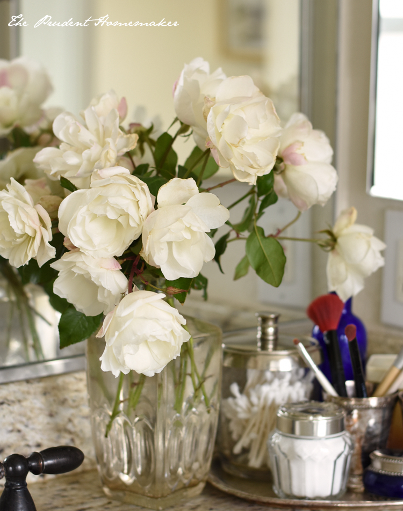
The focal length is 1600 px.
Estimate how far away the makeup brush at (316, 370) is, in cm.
136.9
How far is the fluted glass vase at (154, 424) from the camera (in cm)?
132.3
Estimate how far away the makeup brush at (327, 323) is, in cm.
138.2
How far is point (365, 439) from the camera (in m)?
1.364
